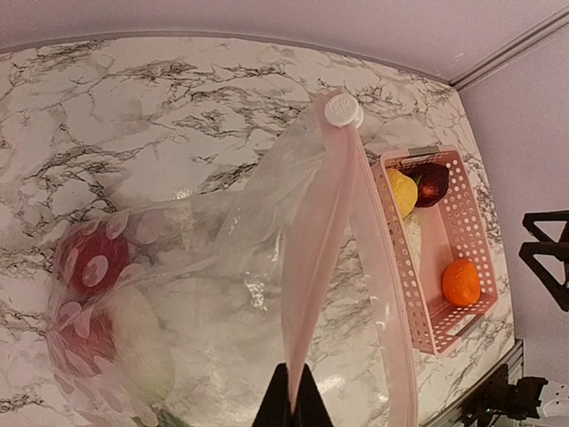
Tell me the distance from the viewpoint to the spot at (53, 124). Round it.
29cm

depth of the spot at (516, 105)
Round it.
56cm

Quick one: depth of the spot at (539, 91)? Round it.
50cm

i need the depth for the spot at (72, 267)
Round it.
25cm

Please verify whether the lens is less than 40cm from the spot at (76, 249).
yes

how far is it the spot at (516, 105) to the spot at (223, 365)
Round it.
82cm

